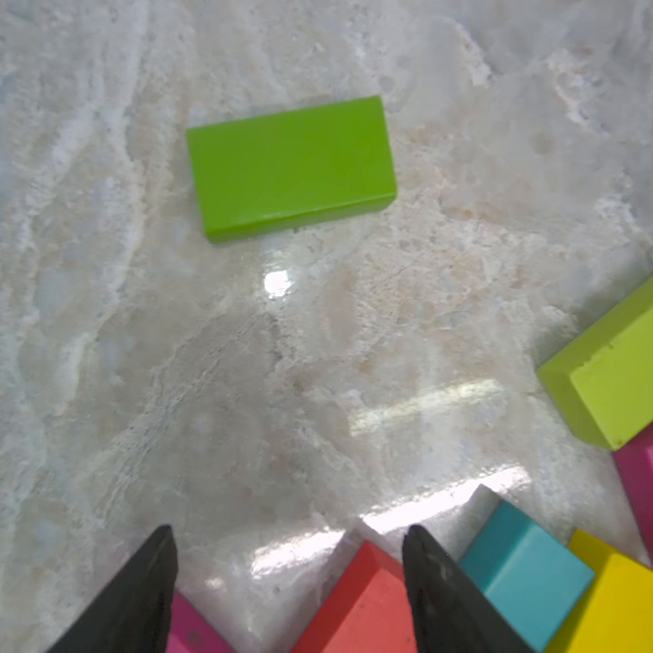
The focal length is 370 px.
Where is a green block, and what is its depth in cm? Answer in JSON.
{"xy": [289, 166], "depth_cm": 10.8}
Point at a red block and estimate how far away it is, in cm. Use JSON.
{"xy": [360, 604], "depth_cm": 11.5}
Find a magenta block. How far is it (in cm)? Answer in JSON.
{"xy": [192, 627], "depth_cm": 11.8}
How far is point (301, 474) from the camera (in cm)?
12.6
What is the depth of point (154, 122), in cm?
12.0
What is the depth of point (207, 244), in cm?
12.2
